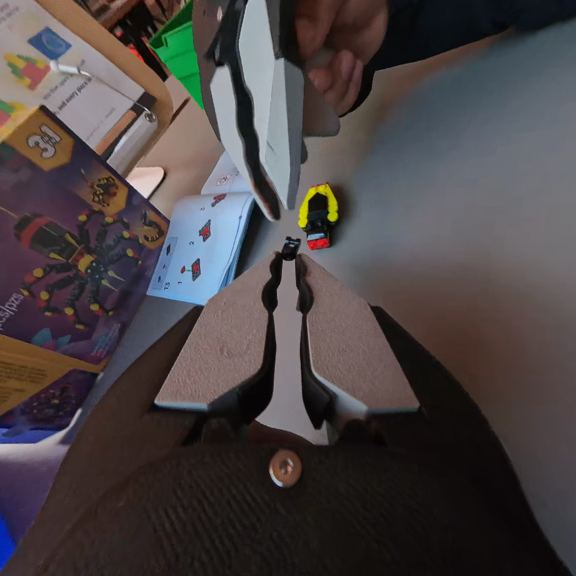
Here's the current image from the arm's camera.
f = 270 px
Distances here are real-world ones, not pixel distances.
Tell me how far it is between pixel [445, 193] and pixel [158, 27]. The distance is about 558.6 cm.
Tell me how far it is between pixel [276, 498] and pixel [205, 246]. The distance is about 22.1 cm.
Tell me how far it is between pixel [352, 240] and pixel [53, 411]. The distance is about 26.1 cm.
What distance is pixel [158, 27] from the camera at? Roughly 382.4 cm from the viewpoint.
